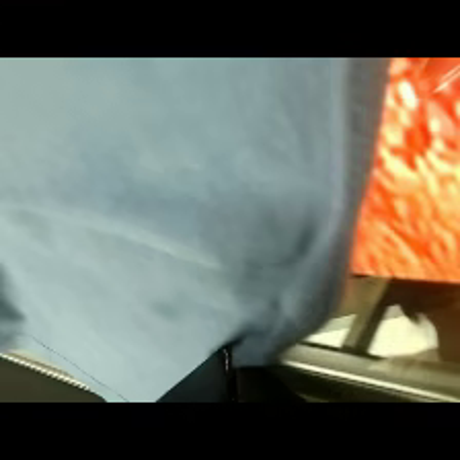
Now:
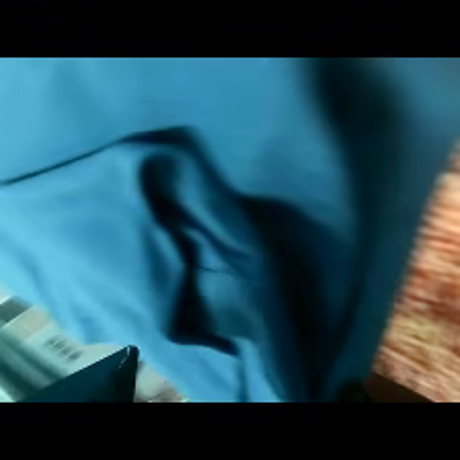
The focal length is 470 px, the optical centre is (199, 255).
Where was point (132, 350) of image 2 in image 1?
on the gripper
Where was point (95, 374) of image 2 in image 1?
on the gripper
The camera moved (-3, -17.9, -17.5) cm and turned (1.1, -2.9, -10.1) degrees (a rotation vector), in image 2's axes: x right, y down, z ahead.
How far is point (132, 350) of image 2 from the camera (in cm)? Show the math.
Match in image 1: it moves with the camera, so can't triangulate
Depth by eye ~ 19.0 cm
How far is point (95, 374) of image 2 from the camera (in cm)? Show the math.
Match in image 1: it moves with the camera, so can't triangulate
Depth by eye ~ 15.8 cm
